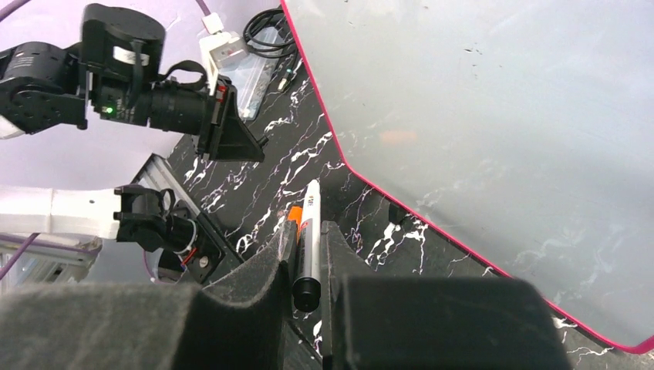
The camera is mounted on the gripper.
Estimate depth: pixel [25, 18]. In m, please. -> 0.571m
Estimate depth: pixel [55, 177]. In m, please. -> 0.710m
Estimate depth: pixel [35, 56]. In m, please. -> 0.325m
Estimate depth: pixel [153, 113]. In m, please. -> 0.379m
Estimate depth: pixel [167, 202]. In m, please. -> 0.671m
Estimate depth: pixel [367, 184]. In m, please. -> 0.474m
